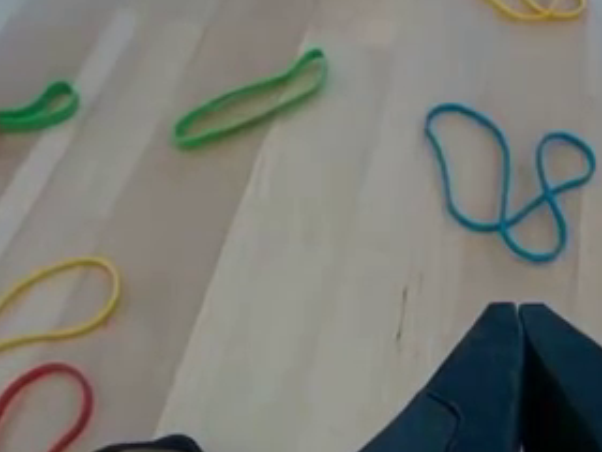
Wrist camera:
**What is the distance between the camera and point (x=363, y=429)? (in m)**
0.238m

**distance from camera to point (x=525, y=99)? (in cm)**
31.3cm

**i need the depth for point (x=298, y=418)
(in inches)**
9.5in

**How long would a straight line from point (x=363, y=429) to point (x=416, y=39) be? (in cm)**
19.5cm

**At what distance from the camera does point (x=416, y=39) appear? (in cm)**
33.9cm

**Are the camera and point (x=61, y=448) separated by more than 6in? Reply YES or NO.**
YES

